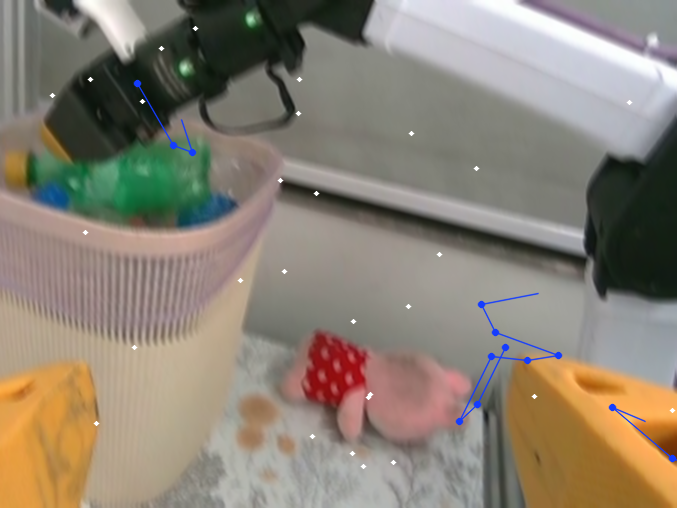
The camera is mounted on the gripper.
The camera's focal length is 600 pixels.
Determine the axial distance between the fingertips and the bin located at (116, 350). 0.291 metres
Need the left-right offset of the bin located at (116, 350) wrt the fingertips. 0.142 metres to the left
